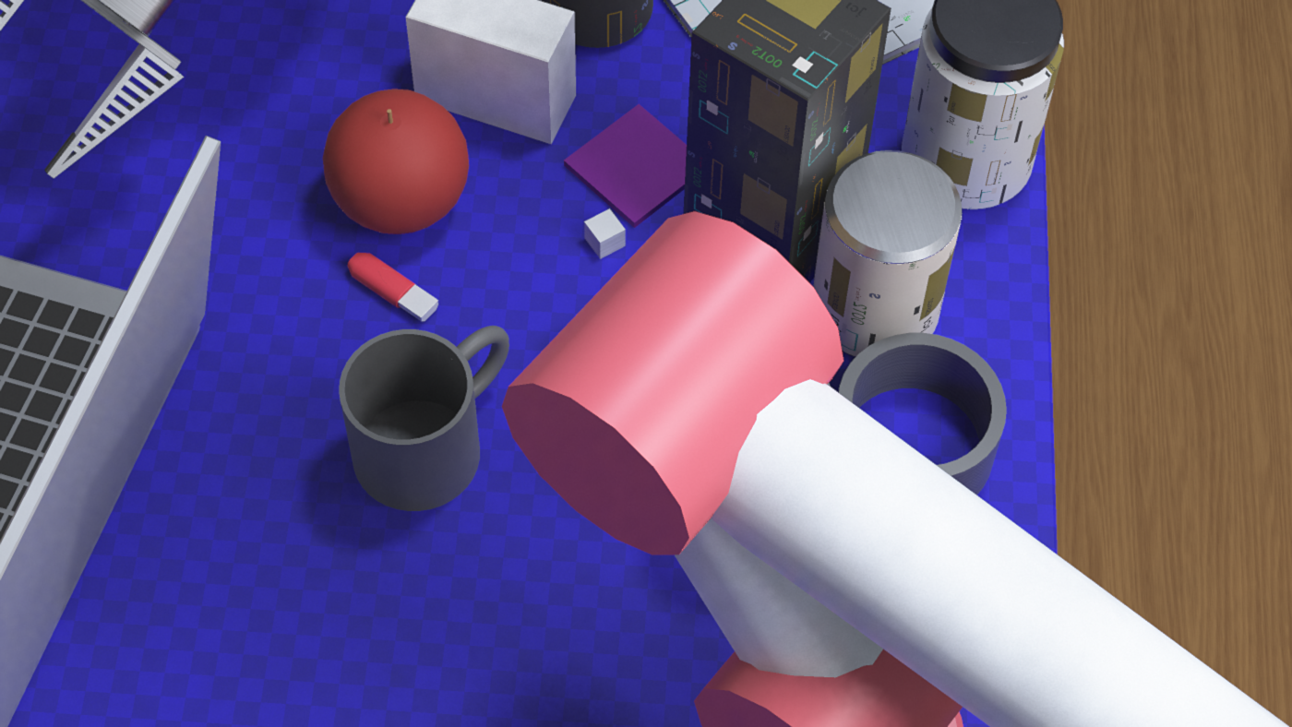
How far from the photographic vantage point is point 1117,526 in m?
2.017

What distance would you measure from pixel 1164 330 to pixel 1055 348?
102 millimetres

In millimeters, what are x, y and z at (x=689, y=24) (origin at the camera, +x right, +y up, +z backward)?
(27, 210, -1457)

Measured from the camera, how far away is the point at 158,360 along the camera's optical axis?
49.23 inches

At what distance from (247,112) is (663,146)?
0.254 meters

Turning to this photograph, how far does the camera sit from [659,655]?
1250 millimetres

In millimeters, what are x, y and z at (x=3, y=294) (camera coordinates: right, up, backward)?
(-368, 39, -1346)

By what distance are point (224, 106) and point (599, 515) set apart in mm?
519

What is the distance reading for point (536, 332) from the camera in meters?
1.353

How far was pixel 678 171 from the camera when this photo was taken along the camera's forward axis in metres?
1.405

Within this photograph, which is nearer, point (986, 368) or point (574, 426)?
point (574, 426)

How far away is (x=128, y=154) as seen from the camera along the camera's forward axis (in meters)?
1.413

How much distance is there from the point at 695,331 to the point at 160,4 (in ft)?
1.528

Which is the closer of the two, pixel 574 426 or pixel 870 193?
pixel 574 426

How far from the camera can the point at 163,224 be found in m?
1.155

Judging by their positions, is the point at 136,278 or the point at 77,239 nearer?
the point at 136,278

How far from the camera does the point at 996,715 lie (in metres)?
1.016

